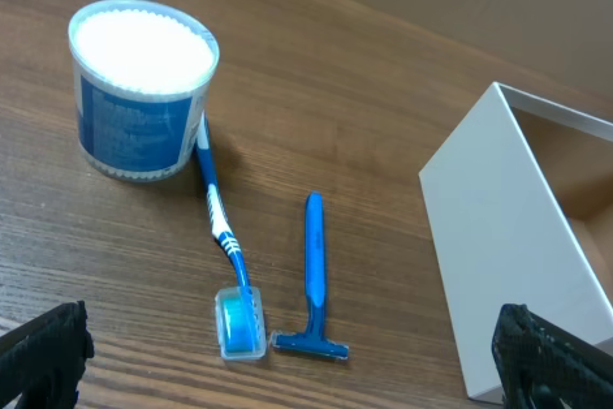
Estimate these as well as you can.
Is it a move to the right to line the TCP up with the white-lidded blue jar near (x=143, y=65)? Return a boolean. false
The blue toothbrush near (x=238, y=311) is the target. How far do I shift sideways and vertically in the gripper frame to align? The in-plane displacement from the gripper axis to the blue toothbrush near (x=238, y=311) amounts to 0.029 m to the left and 0.093 m down.
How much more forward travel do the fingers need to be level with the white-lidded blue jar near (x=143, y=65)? Around 0.156 m to go.
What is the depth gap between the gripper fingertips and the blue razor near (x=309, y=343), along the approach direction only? I'd say 0.095 m.
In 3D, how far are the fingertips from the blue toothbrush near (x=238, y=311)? The blue toothbrush near (x=238, y=311) is 0.140 m away.
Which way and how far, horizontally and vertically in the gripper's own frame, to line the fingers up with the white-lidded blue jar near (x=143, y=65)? Move 0.080 m to the left and 0.026 m up.
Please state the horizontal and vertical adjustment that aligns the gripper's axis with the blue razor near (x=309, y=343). Aligning the claw with the blue razor near (x=309, y=343) in the gripper's frame takes 0.009 m to the right and 0.110 m down.
